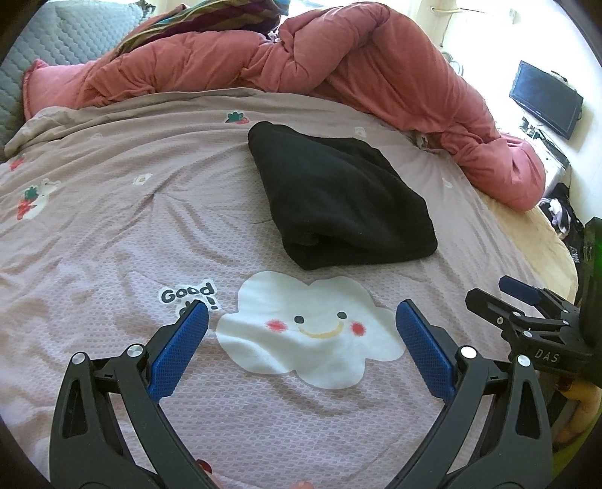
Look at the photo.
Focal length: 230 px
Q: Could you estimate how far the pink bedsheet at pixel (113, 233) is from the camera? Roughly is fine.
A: From where the picture was taken, the pink bedsheet at pixel (113, 233) is about 18 cm away.
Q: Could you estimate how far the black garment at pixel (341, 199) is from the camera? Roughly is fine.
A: From where the picture was taken, the black garment at pixel (341, 199) is about 20 cm away.
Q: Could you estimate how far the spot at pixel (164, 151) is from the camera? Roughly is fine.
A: From where the picture was taken, the spot at pixel (164, 151) is about 29 cm away.
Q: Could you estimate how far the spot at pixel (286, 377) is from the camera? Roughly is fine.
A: From where the picture was taken, the spot at pixel (286, 377) is about 13 cm away.
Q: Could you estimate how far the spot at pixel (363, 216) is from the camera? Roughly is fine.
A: From where the picture was taken, the spot at pixel (363, 216) is about 21 cm away.
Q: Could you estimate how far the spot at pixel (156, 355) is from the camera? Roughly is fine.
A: From where the picture was taken, the spot at pixel (156, 355) is about 6 cm away.
